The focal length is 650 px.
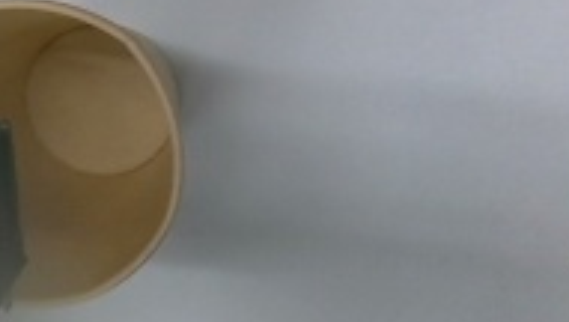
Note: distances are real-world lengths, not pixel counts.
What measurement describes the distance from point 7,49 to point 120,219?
0.06 meters

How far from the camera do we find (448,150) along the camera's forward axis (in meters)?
0.23

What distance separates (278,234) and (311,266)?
1.8 cm

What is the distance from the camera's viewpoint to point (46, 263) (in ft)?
0.55

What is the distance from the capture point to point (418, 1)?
0.722 feet

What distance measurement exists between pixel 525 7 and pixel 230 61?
10.2 centimetres

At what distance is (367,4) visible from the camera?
22.0cm

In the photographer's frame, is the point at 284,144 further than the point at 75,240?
Yes

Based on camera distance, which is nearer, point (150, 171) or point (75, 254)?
point (75, 254)

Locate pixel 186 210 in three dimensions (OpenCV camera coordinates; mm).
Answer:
(-36, 18, 236)

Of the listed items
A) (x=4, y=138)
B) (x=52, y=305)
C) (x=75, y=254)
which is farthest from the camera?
(x=75, y=254)

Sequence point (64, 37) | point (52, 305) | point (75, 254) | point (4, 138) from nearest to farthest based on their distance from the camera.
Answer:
point (4, 138) → point (52, 305) → point (75, 254) → point (64, 37)

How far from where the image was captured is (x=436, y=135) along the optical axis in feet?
0.77

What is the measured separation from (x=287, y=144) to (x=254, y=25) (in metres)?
0.04

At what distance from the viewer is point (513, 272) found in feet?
0.82

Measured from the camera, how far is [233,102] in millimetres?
226

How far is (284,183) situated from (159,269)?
57mm

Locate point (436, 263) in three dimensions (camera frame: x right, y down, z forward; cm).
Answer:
(5.6, 3.7, 24.7)

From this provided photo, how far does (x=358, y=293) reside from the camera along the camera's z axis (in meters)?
0.25

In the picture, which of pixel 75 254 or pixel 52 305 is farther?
pixel 75 254

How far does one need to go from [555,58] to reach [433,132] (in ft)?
0.16

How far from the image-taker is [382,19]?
0.726 feet

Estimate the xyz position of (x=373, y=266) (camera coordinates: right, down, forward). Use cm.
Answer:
(3.2, 3.9, 24.6)
